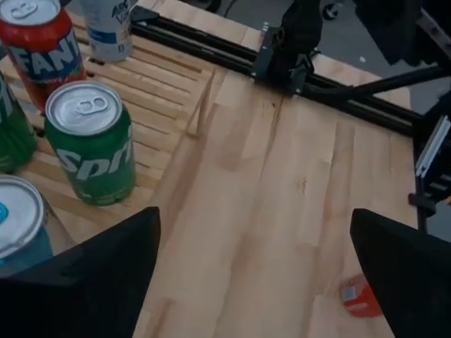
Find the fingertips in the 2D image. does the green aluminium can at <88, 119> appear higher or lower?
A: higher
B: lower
A

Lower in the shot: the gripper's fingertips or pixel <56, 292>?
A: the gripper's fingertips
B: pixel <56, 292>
B

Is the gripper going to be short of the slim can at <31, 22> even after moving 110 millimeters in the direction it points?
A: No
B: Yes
B

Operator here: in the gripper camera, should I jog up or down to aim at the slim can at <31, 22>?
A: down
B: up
B

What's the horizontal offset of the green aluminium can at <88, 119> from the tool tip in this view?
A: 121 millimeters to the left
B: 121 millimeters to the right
A

